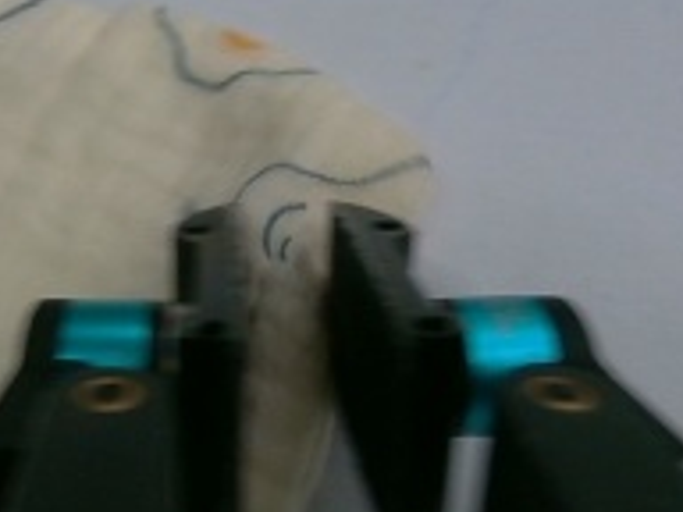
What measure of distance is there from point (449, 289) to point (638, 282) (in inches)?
1.05

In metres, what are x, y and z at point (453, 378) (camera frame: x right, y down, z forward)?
(0.010, 0.011, 0.075)

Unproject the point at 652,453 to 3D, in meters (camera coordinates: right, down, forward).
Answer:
(0.024, 0.015, 0.066)

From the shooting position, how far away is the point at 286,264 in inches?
3.85

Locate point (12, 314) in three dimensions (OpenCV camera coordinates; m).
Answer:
(-0.041, 0.007, 0.091)

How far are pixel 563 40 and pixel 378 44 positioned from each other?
3.1cm

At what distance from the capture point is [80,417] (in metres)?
0.06

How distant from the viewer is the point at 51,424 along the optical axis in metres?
0.06

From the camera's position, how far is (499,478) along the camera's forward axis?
0.07m

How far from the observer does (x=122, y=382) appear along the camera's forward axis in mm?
68

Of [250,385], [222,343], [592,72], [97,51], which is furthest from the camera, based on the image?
[592,72]

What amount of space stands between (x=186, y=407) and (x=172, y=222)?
0.110 ft

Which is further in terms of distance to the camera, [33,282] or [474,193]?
[474,193]

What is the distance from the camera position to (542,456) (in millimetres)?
64

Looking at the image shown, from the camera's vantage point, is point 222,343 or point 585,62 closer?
point 222,343

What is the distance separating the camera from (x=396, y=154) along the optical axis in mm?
117

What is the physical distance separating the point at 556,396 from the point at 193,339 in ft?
0.11

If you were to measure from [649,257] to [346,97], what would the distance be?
5.1 cm

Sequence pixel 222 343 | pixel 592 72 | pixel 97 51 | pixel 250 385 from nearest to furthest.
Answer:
pixel 222 343
pixel 250 385
pixel 97 51
pixel 592 72

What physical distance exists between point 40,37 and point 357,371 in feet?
0.24

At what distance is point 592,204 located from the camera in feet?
0.41

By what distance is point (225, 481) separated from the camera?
0.243ft
